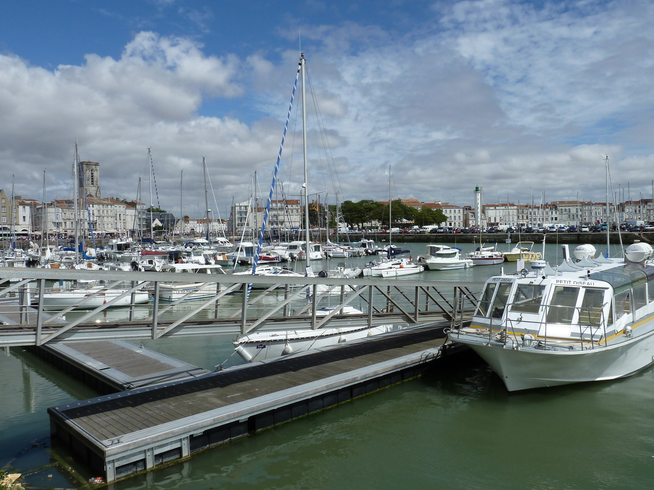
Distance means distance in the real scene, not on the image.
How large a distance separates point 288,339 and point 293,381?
4.16 metres

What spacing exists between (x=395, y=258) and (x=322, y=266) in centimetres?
1443

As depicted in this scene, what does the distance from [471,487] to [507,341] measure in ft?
14.2

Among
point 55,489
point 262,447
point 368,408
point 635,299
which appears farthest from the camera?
point 635,299

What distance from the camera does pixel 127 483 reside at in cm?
901

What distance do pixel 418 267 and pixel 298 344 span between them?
3596 cm

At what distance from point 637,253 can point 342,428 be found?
12.5 m

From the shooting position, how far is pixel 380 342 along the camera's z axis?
16.5 m

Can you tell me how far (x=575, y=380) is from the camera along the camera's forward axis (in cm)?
1306

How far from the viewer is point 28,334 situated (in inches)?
395

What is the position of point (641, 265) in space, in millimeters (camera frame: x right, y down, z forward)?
(10730, 706, 16997)

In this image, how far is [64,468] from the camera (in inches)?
375

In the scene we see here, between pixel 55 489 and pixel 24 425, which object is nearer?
pixel 55 489

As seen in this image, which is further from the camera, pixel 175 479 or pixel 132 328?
pixel 132 328

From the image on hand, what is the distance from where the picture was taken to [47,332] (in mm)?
10184

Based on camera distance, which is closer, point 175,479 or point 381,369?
point 175,479

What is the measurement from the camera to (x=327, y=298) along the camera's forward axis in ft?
98.5

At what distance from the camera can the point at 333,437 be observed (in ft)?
36.7

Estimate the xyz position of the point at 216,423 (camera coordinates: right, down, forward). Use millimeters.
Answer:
(-2202, 3572, 10038)

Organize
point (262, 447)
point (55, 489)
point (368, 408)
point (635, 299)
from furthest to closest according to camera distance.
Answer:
point (635, 299) → point (368, 408) → point (262, 447) → point (55, 489)

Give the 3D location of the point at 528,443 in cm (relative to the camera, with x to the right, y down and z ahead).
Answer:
(432, 428, 1073)

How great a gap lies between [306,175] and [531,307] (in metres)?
16.6

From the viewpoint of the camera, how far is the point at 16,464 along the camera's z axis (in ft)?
32.5
